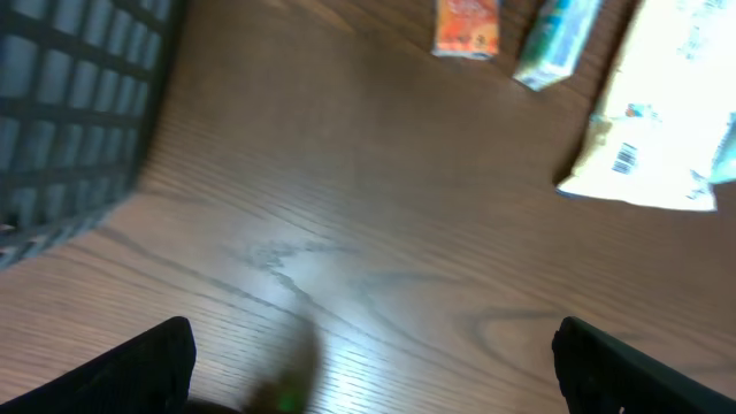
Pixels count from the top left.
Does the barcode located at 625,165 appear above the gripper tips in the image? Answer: Yes.
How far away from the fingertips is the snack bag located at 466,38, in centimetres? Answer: 27.1 cm.
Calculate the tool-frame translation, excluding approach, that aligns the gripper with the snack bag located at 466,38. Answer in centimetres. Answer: It's 7.6 cm right and 6.3 cm up in the gripper's frame.
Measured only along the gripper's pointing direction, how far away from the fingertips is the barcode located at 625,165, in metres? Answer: Around 0.212 m forward.
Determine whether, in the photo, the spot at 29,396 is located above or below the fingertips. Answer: In the photo, the spot at 29,396 is below the fingertips.
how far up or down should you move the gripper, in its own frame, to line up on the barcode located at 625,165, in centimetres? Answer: The TCP, moving up or down in the gripper frame to center on the barcode located at 625,165, needs to go 2.8 cm down.
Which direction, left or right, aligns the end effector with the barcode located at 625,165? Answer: My answer: right.
